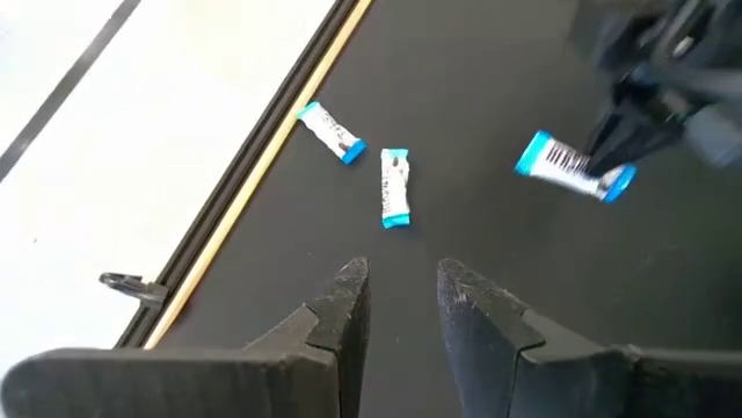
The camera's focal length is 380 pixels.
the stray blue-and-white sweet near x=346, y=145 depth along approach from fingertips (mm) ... 342
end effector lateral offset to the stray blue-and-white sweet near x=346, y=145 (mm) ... 43 left
